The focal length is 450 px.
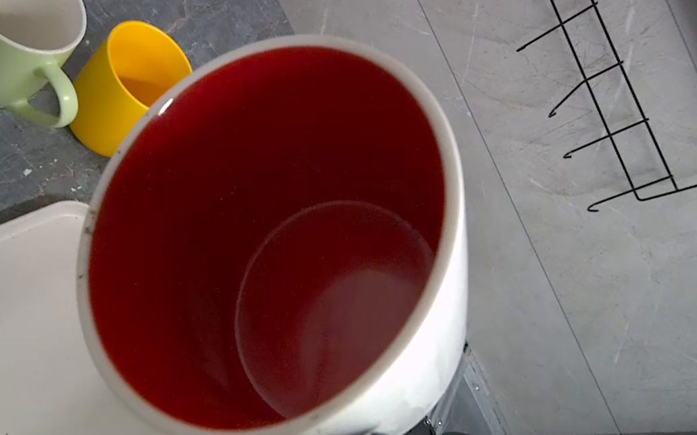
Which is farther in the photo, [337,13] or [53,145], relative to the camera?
[337,13]

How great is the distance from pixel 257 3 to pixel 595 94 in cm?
49.0

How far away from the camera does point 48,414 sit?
31.1cm

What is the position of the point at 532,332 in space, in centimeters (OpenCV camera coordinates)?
(29.9, 17.8, 80.1)

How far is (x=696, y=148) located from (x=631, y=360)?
310 millimetres

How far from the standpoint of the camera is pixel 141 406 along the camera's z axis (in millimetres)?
75

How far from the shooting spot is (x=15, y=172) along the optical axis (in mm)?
340

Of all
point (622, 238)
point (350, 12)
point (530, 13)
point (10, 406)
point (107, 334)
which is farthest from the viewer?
point (350, 12)

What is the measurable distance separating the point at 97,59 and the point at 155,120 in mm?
308

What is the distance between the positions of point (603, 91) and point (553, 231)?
199 mm

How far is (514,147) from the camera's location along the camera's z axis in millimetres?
711

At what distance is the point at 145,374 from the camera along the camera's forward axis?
8.5 centimetres

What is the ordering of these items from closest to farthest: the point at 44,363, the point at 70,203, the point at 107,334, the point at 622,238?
1. the point at 107,334
2. the point at 44,363
3. the point at 70,203
4. the point at 622,238

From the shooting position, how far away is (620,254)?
0.702 m

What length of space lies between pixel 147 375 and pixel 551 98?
2.254ft

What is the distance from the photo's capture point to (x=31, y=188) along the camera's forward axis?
0.346 metres

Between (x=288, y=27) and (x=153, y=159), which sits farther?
(x=288, y=27)

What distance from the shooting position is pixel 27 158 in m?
0.350

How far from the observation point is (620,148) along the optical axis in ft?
2.144

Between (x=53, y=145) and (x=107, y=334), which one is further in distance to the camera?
(x=53, y=145)

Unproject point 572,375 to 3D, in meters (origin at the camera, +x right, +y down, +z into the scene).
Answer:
(0.360, 0.241, 0.799)

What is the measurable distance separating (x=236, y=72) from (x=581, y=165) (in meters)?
0.680

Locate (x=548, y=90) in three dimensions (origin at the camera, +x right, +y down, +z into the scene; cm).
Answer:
(27.2, -16.6, 66.5)
